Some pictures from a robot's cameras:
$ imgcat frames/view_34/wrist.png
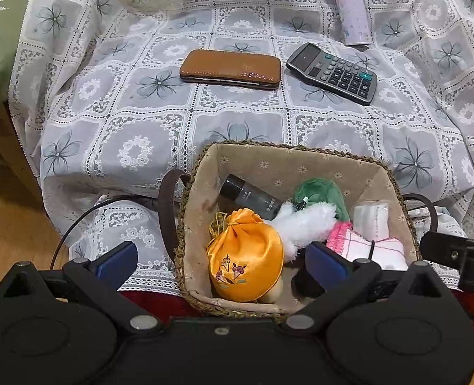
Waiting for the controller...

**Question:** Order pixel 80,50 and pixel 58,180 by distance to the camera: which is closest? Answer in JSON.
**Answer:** {"answer": "pixel 58,180"}

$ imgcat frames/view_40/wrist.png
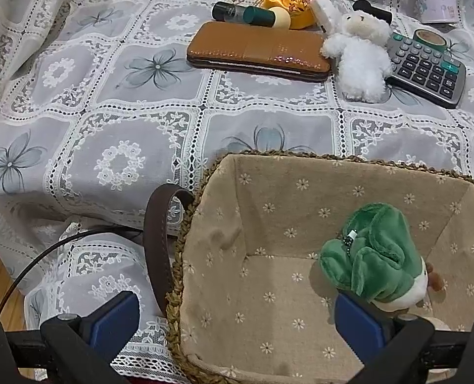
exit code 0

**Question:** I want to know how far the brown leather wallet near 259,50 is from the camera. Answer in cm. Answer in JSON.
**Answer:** {"answer_cm": 37.1}

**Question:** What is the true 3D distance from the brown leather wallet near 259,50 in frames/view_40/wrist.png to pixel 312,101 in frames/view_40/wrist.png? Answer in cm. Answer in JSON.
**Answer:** {"answer_cm": 8.7}

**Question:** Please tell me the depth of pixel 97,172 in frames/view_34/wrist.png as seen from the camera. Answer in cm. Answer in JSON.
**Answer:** {"answer_cm": 29.8}

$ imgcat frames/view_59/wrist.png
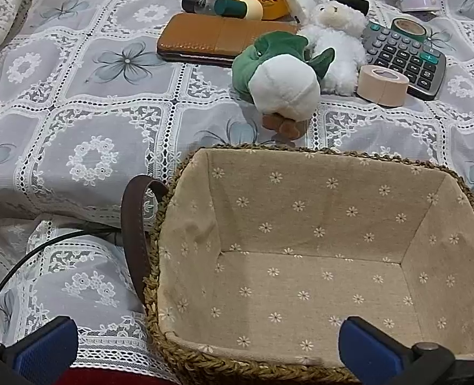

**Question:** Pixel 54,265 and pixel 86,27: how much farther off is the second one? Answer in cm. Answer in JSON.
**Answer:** {"answer_cm": 13.8}

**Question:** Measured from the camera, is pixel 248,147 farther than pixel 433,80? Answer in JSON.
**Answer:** {"answer": false}

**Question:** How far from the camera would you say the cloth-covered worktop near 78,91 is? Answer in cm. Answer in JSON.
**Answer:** {"answer_cm": 36.9}

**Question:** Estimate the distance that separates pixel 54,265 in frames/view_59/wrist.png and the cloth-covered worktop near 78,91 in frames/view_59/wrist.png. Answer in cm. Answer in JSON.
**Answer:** {"answer_cm": 17.3}

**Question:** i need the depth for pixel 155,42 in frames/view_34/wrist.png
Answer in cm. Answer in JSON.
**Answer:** {"answer_cm": 45.6}

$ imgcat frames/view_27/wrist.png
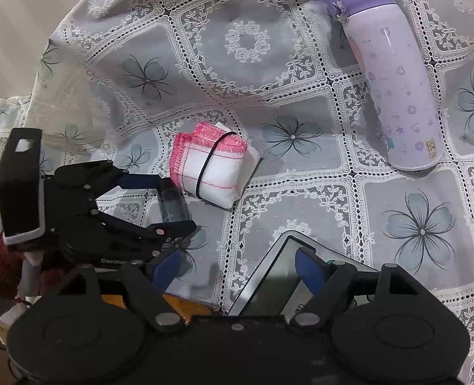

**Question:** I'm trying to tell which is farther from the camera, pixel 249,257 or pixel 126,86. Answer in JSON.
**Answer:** {"answer": "pixel 126,86"}

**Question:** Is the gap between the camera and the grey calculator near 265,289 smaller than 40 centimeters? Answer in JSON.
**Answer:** {"answer": true}

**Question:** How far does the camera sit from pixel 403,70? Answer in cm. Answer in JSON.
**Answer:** {"answer_cm": 13.9}

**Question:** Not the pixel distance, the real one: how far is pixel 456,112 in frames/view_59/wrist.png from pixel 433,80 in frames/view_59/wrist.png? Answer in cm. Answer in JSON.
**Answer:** {"answer_cm": 4.7}

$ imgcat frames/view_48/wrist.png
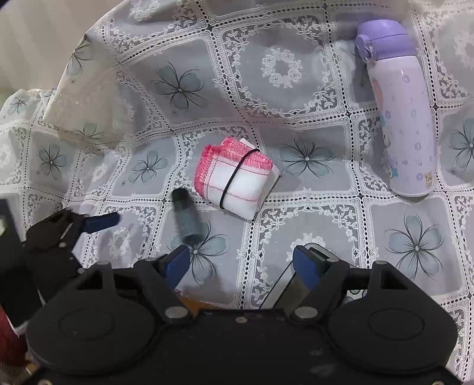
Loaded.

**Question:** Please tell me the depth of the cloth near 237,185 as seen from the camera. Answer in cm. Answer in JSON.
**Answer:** {"answer_cm": 22.8}

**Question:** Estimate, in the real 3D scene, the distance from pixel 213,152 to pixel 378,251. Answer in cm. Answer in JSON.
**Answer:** {"answer_cm": 20.4}

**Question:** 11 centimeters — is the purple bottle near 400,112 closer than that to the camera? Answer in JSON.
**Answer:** {"answer": false}

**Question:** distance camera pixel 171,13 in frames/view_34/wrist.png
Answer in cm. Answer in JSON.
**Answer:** {"answer_cm": 52.1}

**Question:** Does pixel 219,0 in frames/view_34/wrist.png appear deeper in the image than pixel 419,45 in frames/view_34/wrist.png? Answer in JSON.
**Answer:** {"answer": true}

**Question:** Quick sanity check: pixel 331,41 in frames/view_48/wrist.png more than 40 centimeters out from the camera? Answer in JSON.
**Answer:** {"answer": false}

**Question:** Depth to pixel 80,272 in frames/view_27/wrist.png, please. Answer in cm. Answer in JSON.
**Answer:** {"answer_cm": 7.4}

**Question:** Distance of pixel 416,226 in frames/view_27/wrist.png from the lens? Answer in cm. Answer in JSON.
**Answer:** {"answer_cm": 16.6}

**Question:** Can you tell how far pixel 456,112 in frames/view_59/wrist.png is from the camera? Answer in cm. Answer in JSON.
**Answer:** {"answer_cm": 36.9}

